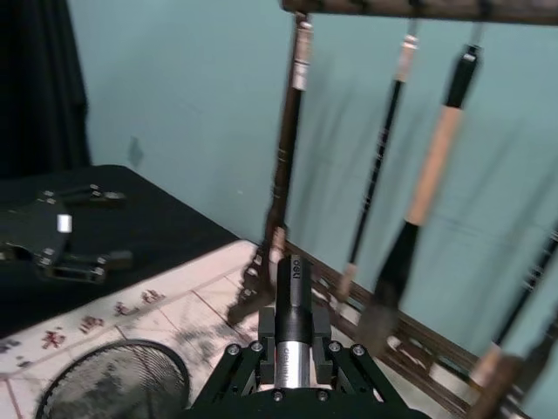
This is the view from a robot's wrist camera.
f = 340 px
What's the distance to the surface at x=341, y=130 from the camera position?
Roughly 57.6 cm.

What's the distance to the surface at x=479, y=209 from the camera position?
Roughly 46.6 cm.

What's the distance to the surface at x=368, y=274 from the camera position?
Roughly 61.7 cm.

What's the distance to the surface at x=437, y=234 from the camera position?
Roughly 51.4 cm.

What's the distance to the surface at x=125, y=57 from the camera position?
Roughly 91.9 cm.

